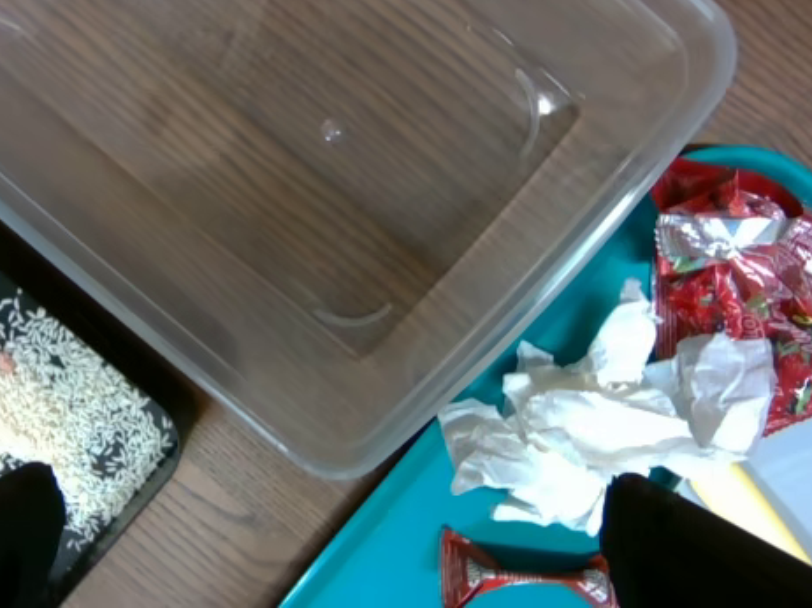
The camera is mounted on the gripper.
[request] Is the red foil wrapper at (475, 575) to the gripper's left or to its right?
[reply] Right
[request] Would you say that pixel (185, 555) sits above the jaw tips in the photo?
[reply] No
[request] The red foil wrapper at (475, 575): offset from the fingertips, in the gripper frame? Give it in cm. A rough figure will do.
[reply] Right: 7 centimetres, then down: 16 centimetres, then forward: 11 centimetres
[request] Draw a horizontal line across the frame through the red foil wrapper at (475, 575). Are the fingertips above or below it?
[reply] Above
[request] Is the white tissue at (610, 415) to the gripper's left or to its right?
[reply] Right
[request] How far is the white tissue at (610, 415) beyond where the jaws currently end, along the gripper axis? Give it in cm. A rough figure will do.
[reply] About 11 centimetres
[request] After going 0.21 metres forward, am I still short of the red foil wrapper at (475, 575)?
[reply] No
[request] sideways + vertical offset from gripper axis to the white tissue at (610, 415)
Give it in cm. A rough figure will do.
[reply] Right: 11 centimetres, then down: 7 centimetres
